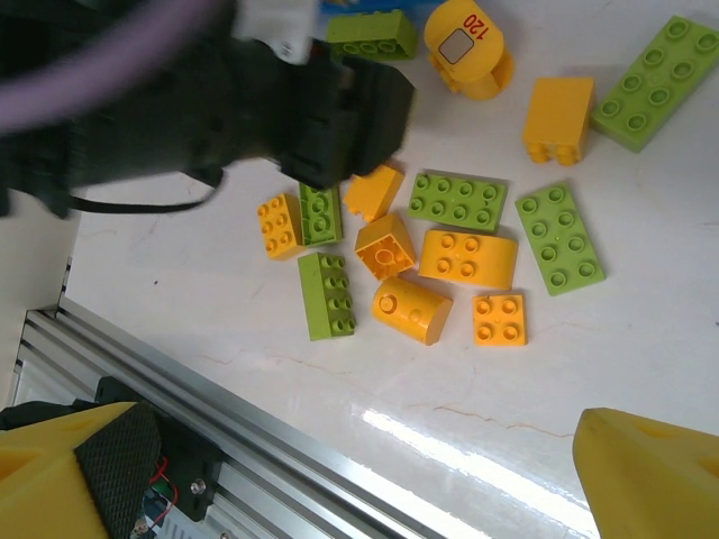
The vertical direction in the picture that takes the orange block at <500, 317> to the green lego at <682, 53> is up.
In this photo, the way the orange block at <500, 317> must go, left or right, to reach the green lego at <682, 53> is right.
